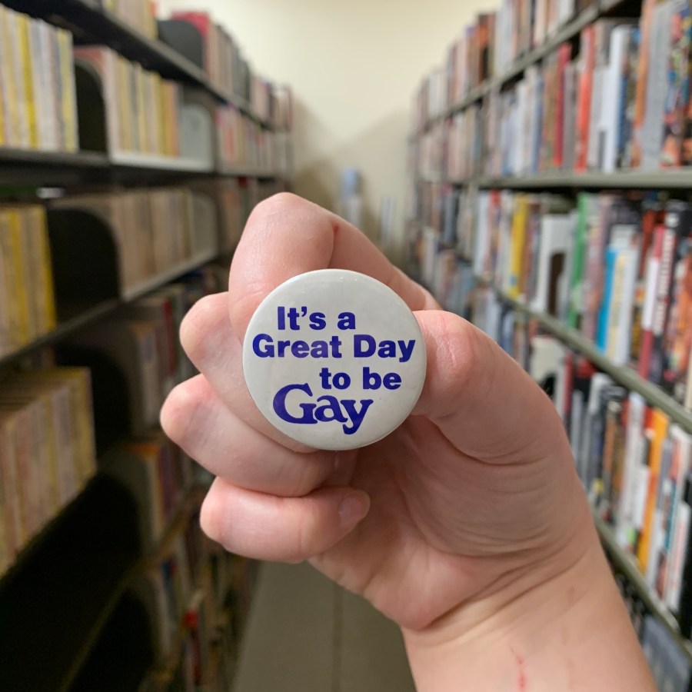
Input: Let me know the depth of the book at (666, 281). I need it in meters. A rough figure will do. Number only.
Output: 1.4
Input: Distance of the red book at (651, 301) from the lens (meters)? A rough figure will do. Number only.
Output: 1.4
Input: What is the true length of the book at (666, 281), not its size in pixels (meters)? A rough figure will do. Number only.
Output: 0.3
